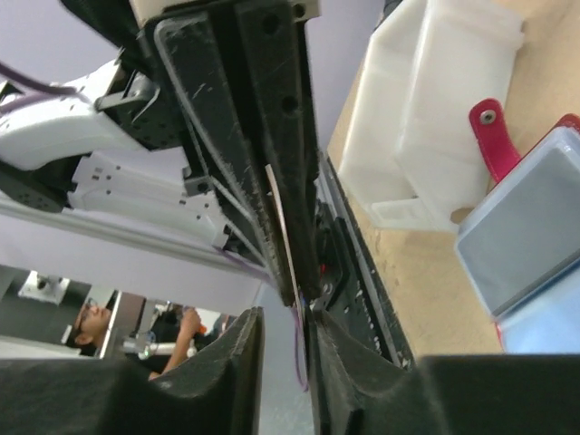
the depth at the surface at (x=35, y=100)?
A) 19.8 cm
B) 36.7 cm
B
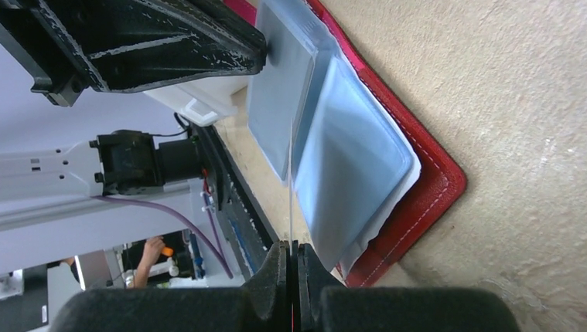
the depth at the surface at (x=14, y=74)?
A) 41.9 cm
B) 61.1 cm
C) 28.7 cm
B
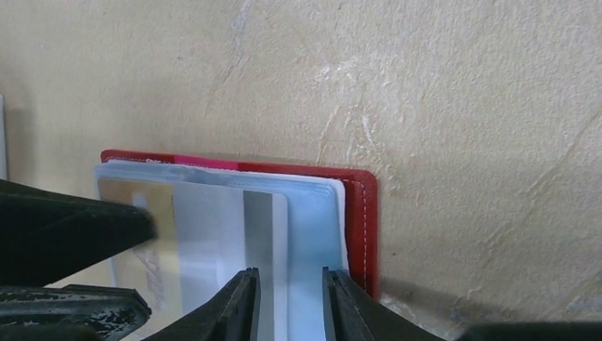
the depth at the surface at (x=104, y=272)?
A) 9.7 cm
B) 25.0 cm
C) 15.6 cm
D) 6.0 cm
B
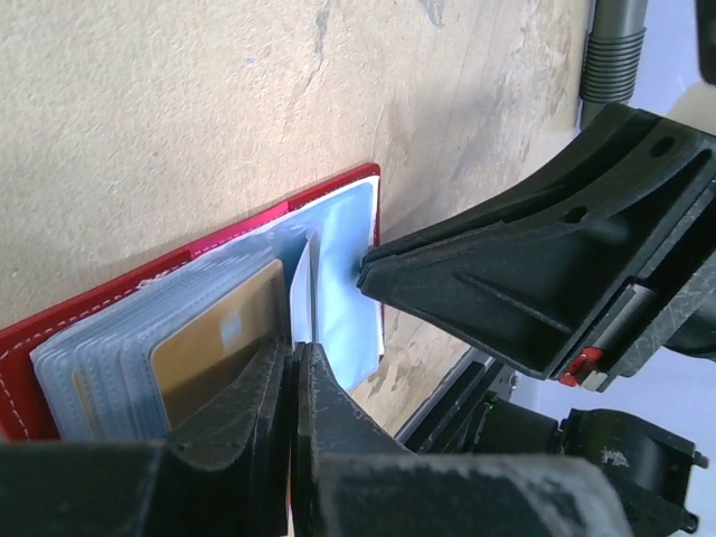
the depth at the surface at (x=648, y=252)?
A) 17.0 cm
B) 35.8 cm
A
